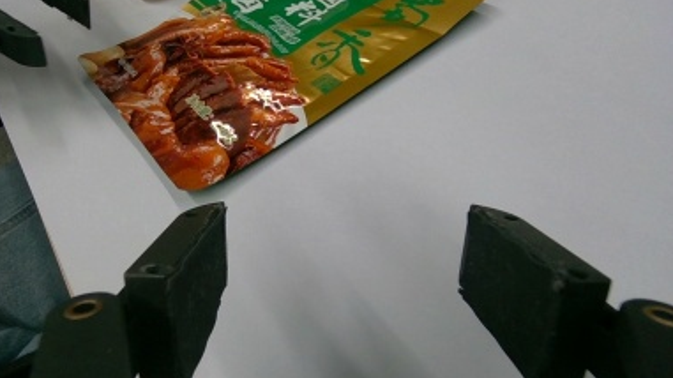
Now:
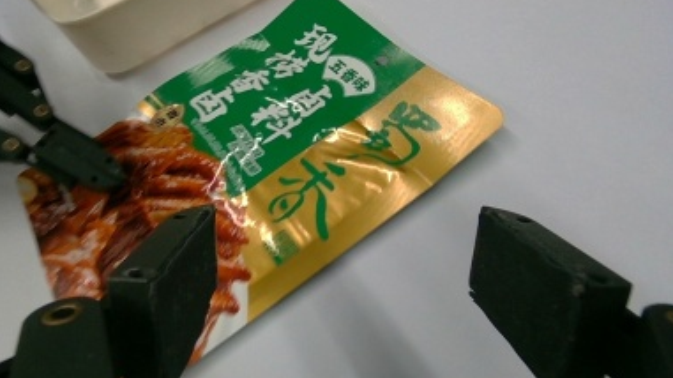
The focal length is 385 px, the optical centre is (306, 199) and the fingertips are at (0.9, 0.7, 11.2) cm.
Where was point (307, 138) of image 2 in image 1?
[335, 19]
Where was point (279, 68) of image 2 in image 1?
out of view
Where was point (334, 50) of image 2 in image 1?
out of view
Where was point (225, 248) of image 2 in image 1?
[280, 85]
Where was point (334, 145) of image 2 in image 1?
[358, 20]
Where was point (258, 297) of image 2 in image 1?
[313, 112]
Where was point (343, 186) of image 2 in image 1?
[371, 42]
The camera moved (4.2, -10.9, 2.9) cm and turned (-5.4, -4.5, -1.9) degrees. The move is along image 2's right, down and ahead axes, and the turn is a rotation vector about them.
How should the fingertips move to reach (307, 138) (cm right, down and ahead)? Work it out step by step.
In image 1: (335, 19)
Lens distortion: small
With the camera's turn undone = (335, 19) rotated by (5.4, 4.5, 1.9) degrees = (375, -28)
Disparity in y = -28 - 138 = -166 px
Pixels from centre = -28 - 199 = -227 px
Depth = (focal length × move down - pixels from centre × move ahead) / disparity = (385 × (-10.9) - (-227) × 2.9) / (-166) = (-4196.5 - (-658.3)) / (-166) = -3538.2 / (-166) = 21.3 cm
Right of the camera = (x - centre x) × depth / focal length = (307 - 306) × 21.3 / 385 = 0.1 cm
Down from the camera = (y - centre y) × depth / focal length = (138 - 199) × 21.3 / 385 = -3.4 cm
Offset = (right, down, depth) - fingertips = (0.1, -3.4, 21.3) - (0.9, 0.7, 11.2) = (-0.8, -4.1, 10.1) cm
Between the fingers? no
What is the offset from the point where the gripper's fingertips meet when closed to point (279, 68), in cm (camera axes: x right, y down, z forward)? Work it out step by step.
In image 1: out of view, so can't triangulate
Depth ≈ 23.9 cm
Right of the camera = (x - centre x) × depth / focal length = (279 - 306) × 23.9 / 385 = -1.7 cm
Down from the camera = (y - centre y) × depth / focal length = (68 - 199) × 23.9 / 385 = -8.1 cm
Offset = (right, down, depth) - fingertips = (-1.7, -8.1, 23.9) - (0.9, 0.7, 11.2) = (-2.6, -8.8, 12.7) cm
Between the fingers? no
